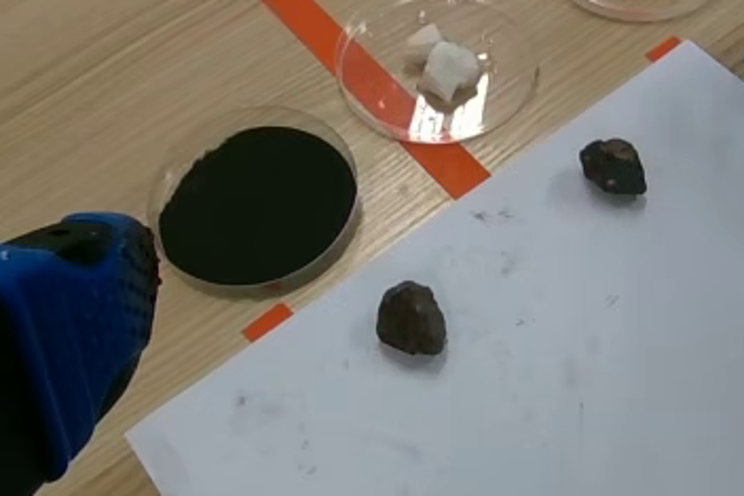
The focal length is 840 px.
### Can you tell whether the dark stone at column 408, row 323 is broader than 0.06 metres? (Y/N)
N

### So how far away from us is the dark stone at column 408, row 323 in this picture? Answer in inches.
~12.1 inches

